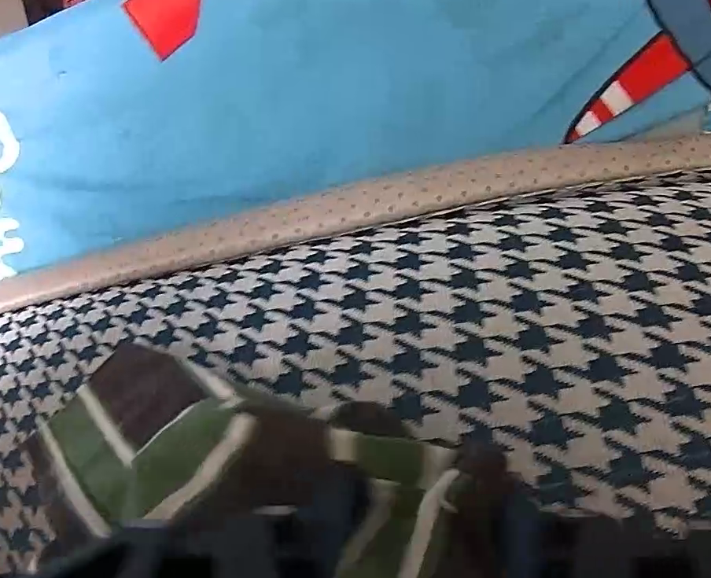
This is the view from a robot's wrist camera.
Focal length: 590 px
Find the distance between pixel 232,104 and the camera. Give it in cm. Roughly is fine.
33 centimetres
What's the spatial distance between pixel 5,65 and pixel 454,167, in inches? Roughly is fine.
12 inches
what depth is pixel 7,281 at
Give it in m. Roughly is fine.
0.39 metres
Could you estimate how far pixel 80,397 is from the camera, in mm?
261 millimetres
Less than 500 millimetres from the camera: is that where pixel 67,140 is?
yes
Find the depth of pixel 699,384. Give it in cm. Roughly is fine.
18 centimetres
